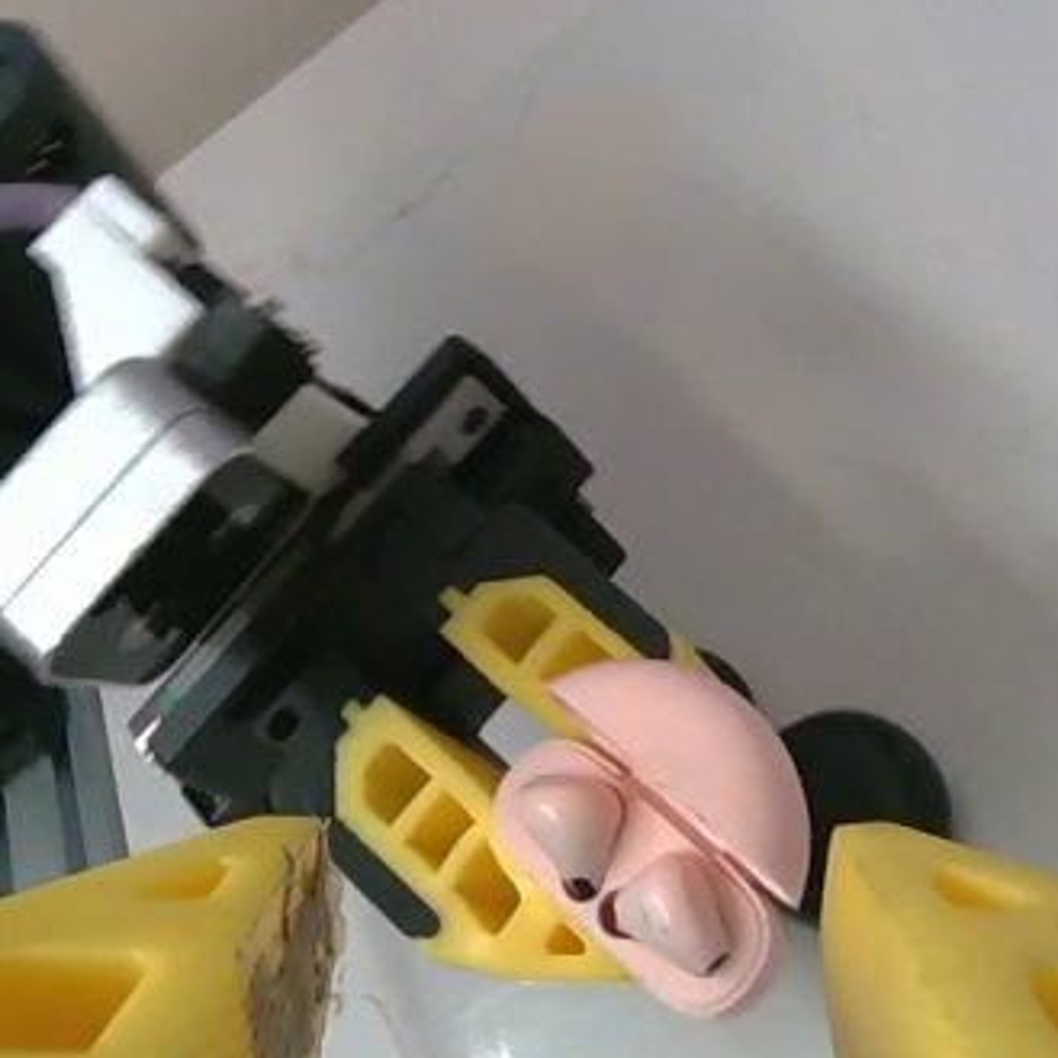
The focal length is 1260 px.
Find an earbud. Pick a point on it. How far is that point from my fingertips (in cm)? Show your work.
Where the fingertips would meet: pixel (577, 880), depth ≈ 9.4 cm
Earbud: pixel (570, 815), depth ≈ 18.7 cm
Ahead = object depth − fingertip depth = 18.7 − 9.4 = 9.3 cm
Right of the fingertips ≈ 0.1 cm
Down from the fingertips ≈ 2.4 cm
Distance = √(ahead² + right² + down²) = √(9.3² + 0.1² + 2.4²) = 9.6 cm
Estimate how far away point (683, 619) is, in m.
0.352
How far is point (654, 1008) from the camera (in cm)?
28.9
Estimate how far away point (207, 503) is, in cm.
21.0
